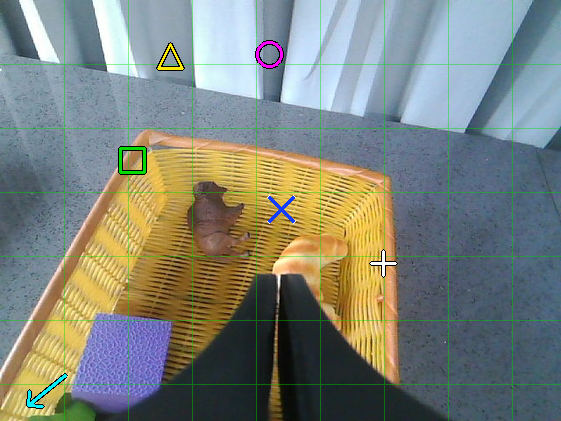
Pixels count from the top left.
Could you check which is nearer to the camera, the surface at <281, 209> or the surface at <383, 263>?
The surface at <383, 263>.
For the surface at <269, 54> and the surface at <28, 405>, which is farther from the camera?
The surface at <269, 54>.
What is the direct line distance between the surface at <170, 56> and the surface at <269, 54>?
15.8 centimetres.
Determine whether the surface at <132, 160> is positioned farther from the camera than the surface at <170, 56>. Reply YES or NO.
NO.
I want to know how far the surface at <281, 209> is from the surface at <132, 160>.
17.3 centimetres.
